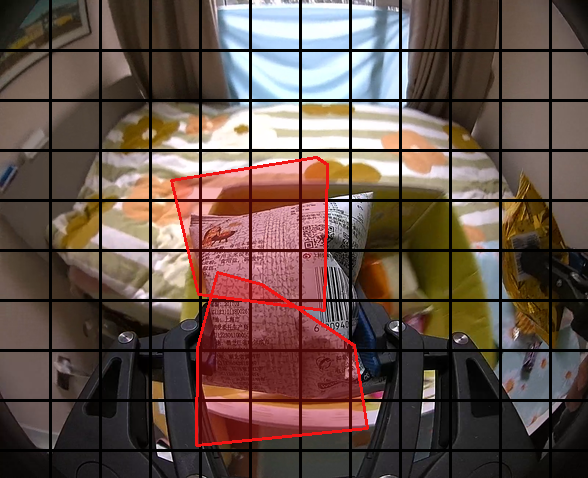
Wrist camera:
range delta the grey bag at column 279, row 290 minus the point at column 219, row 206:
-18.9 centimetres.
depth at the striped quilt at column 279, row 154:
81.9 centimetres.
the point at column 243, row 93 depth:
125.9 centimetres.
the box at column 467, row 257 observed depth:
21.2 centimetres.
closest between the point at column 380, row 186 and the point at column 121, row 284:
The point at column 380, row 186.
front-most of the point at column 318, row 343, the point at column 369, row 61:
The point at column 318, row 343.
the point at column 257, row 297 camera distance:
7.7 centimetres.
